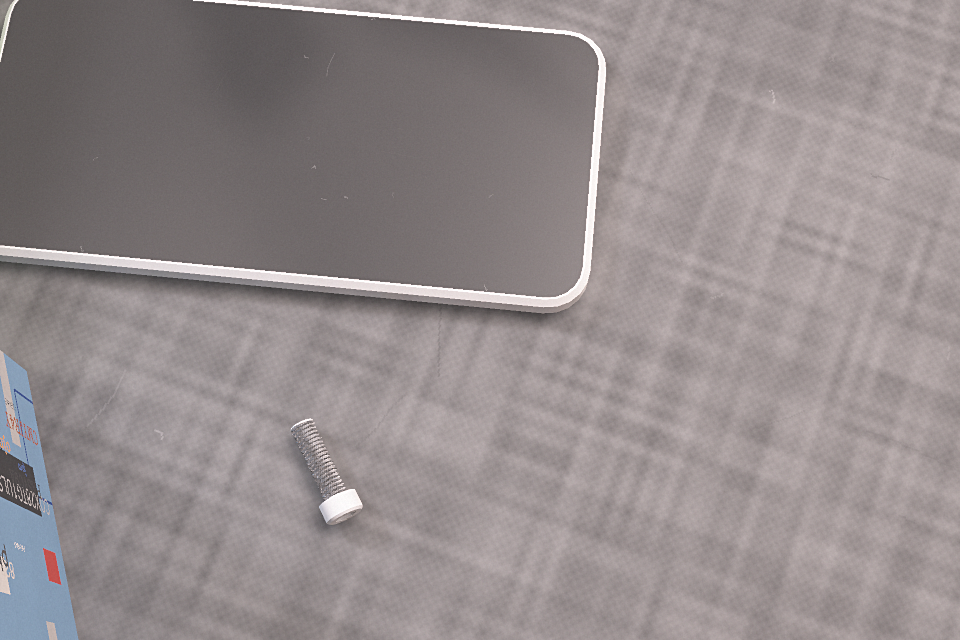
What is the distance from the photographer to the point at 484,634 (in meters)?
0.309

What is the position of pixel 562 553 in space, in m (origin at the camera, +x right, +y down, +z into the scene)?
(0.019, 0.055, 0.314)

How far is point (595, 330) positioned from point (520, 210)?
35 millimetres

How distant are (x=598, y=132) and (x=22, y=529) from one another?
0.544ft

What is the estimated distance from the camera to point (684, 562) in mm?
314

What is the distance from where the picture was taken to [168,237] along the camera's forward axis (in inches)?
12.89

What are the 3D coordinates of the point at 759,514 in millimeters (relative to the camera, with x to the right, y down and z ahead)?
(66, 46, 317)

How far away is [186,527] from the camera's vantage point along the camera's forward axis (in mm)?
315

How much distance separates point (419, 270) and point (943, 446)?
0.438ft

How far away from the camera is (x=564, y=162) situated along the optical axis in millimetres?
334

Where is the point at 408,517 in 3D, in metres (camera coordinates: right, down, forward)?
(-0.017, 0.047, 0.316)

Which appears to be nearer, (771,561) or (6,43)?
(771,561)

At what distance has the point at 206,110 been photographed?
337 mm

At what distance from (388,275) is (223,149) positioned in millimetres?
53

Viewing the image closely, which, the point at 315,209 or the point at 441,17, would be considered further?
the point at 441,17

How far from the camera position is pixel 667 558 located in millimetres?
314

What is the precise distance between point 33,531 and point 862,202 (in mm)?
215

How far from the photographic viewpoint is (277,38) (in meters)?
0.343

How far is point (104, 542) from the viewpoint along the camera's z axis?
0.314 metres

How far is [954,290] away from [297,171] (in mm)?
166
